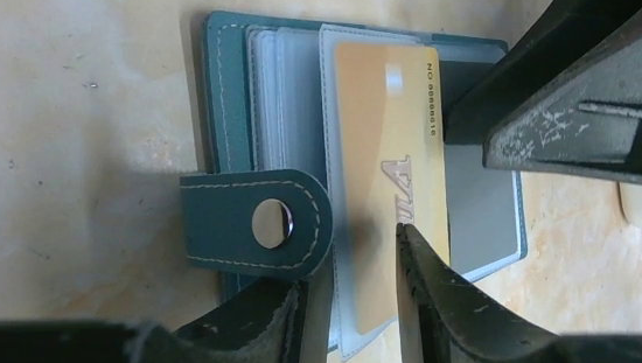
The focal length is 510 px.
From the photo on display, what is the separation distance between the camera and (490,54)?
21.7cm

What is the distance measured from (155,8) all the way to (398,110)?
78 millimetres

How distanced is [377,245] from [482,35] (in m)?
0.119

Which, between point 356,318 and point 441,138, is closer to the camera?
point 356,318

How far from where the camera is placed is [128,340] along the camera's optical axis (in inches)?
1.36

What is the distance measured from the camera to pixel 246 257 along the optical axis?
11.4cm

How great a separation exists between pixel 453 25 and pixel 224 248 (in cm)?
14.3

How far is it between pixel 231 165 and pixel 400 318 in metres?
0.059

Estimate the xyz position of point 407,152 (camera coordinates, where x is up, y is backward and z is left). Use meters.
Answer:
(0.010, -0.166, -0.029)

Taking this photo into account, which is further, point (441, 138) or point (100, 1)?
point (441, 138)

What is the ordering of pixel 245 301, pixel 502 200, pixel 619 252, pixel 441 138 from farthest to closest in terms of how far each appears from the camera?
pixel 619 252 > pixel 502 200 > pixel 441 138 > pixel 245 301

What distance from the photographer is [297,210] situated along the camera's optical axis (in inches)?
4.18

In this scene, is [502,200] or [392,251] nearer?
[392,251]

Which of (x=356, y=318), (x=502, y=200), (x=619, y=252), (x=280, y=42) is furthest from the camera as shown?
(x=619, y=252)

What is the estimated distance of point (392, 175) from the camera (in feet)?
0.534

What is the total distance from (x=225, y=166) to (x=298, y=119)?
2.5 centimetres

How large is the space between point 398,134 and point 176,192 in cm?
7.2

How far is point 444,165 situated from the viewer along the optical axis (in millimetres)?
179

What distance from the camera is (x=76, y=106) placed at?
115 millimetres

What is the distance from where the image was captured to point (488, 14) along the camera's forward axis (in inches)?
8.81

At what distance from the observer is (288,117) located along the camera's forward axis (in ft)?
0.460

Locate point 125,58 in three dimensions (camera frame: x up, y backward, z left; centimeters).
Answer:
(2.9, -12.1, 4.6)

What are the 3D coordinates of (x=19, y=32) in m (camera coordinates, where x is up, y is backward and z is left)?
(0.031, -0.107, 0.062)
